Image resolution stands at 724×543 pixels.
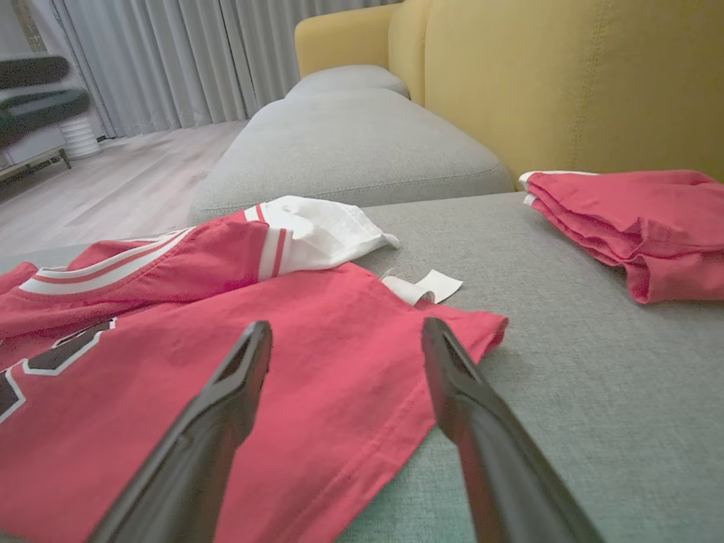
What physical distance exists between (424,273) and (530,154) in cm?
44.4

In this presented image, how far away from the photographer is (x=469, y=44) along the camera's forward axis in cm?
88.2

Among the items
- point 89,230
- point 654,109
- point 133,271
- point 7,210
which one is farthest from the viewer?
point 7,210

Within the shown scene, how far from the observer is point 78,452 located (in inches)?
5.64

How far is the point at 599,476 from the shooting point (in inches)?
5.63

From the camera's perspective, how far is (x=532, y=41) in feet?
1.917

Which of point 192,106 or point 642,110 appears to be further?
point 192,106

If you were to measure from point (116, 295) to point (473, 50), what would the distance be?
907 millimetres

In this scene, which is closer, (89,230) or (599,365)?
(599,365)

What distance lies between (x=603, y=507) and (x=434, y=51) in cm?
138.5

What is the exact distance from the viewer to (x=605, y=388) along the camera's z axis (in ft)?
0.579

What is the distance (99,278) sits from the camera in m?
0.217

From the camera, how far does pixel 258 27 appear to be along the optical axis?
10.180 ft

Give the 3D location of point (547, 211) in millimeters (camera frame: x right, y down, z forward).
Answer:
(146, -47, 305)

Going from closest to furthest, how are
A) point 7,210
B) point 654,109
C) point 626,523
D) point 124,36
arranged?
point 626,523 < point 654,109 < point 7,210 < point 124,36

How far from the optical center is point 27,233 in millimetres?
1549

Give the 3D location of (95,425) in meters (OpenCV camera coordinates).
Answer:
(-0.117, 0.068, 0.150)

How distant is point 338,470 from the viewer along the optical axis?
14.0cm

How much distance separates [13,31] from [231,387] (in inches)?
151.27

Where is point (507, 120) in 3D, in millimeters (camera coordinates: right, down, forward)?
(253, -262, 679)

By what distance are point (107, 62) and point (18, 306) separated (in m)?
3.978

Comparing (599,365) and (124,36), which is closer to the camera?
(599,365)

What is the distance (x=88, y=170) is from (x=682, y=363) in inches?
121.92
